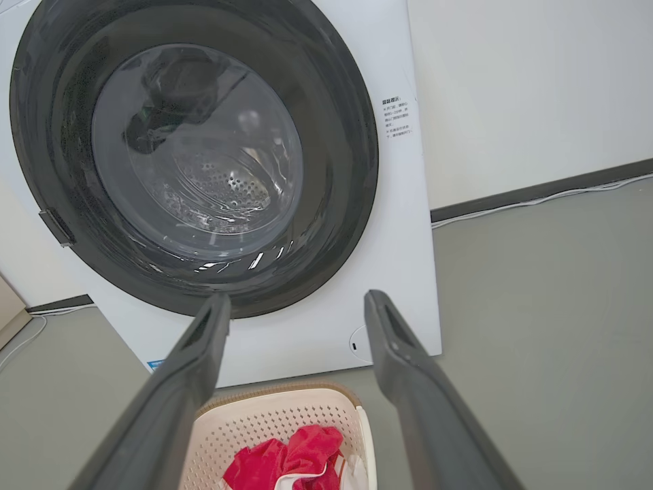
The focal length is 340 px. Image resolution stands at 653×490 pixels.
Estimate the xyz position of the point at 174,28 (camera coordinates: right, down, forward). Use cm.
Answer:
(-17.0, -24.3, 35.7)

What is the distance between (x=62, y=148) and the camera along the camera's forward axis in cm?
42.1

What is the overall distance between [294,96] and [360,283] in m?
0.303

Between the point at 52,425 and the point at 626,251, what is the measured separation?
138.5 centimetres

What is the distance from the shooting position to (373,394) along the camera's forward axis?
2.032ft

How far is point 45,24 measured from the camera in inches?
13.32

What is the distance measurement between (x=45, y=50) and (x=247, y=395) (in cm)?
54.1

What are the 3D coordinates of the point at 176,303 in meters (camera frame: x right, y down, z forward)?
(-0.254, 0.101, 0.548)

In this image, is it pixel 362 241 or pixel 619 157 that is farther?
pixel 619 157

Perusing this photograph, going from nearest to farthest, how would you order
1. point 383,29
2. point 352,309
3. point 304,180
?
point 383,29 → point 304,180 → point 352,309

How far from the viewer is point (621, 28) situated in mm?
742

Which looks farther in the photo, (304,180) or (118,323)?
(118,323)

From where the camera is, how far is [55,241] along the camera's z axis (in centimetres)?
47.3

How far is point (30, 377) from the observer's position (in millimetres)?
925

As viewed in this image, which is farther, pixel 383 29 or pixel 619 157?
pixel 619 157

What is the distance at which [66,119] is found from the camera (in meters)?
0.406

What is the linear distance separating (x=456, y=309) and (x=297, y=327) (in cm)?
35.8

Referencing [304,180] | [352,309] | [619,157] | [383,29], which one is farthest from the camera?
[619,157]

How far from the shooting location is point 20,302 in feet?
3.868

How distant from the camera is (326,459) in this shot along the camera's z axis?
18.52 inches

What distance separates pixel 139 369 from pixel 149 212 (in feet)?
1.764

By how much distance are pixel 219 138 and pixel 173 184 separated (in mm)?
110

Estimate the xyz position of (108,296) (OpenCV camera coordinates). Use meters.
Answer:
(-0.397, 0.095, 0.575)
